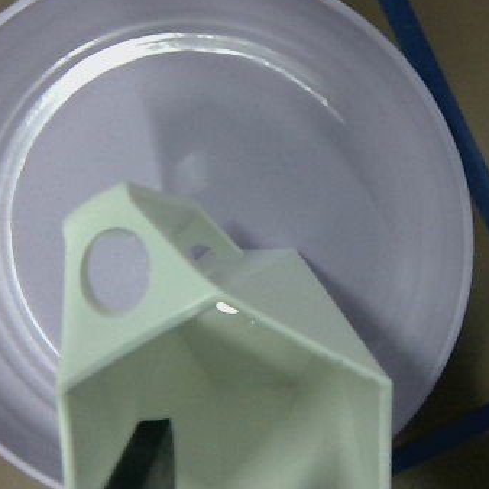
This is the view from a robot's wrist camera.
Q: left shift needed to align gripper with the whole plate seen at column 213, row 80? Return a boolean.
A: True
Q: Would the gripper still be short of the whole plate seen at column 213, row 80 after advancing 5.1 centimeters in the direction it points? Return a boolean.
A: True
